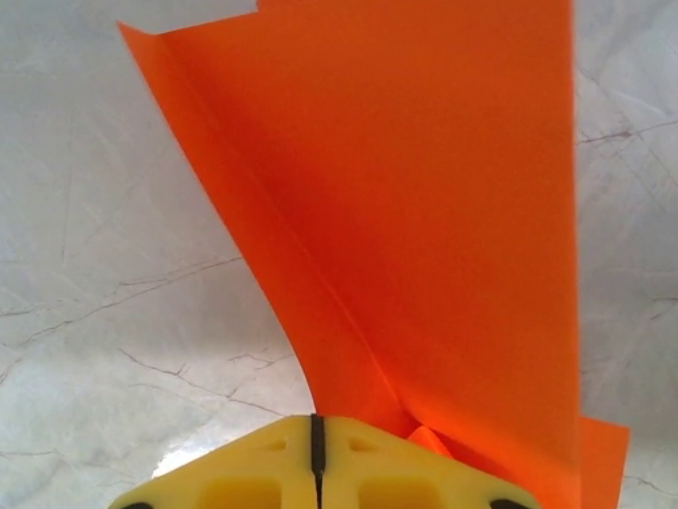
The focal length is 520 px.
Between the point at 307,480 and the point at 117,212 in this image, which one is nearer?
the point at 307,480

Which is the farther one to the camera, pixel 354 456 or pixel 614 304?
pixel 614 304

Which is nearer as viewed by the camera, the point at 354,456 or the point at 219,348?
the point at 354,456

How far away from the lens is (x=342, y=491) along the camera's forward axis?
0.215 feet

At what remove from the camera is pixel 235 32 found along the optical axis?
0.119 meters

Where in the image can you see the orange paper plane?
(429,193)

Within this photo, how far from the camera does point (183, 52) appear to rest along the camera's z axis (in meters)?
0.124

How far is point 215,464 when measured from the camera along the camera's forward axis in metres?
0.072

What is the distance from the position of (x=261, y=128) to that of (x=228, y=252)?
3.2 centimetres

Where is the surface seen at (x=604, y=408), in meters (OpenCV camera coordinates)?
(0.072, 0.042, 0.145)

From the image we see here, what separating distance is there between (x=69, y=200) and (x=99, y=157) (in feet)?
0.043

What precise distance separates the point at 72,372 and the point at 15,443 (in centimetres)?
2.5

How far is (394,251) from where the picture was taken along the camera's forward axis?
0.127 meters

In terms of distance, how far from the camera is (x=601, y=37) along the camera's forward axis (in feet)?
0.432

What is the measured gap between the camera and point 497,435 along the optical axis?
133 millimetres

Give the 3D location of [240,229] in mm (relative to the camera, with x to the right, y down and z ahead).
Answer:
(-25, -6, 131)

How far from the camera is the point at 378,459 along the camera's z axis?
7.4cm

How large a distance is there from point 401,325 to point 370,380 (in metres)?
0.018
